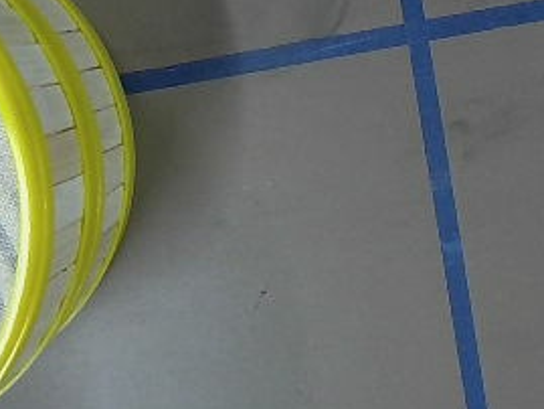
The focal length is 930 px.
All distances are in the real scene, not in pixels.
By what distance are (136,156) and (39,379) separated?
0.119 m

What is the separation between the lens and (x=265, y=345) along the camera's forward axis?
45.7 centimetres

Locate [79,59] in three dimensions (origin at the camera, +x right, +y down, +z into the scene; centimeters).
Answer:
(-7.7, -5.9, 38.8)

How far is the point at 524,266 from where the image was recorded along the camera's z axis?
43.9 cm

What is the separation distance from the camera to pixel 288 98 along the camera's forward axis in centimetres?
43.3

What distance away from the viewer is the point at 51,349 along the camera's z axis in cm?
46.7

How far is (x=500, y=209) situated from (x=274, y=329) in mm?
122

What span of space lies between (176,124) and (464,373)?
0.182 m

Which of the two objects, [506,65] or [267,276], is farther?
[267,276]

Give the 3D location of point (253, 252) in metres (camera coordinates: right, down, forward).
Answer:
(-0.008, 0.022, 0.449)

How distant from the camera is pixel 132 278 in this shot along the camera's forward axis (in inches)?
17.98

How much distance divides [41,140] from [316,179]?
14.7 centimetres

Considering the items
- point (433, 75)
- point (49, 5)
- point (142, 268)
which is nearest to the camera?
point (49, 5)

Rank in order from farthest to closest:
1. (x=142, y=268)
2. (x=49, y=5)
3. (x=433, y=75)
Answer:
(x=142, y=268)
(x=433, y=75)
(x=49, y=5)

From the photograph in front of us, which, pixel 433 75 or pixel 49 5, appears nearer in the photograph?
pixel 49 5

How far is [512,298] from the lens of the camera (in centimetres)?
44.2

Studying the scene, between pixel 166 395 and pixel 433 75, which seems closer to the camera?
pixel 433 75

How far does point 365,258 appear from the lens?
445mm

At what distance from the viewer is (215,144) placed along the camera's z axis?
441 mm

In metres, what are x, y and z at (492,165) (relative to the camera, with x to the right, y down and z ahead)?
(0.103, -0.018, 0.430)

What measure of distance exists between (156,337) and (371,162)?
0.132m

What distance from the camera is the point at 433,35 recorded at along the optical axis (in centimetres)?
42.1

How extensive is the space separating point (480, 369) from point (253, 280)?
0.118 m
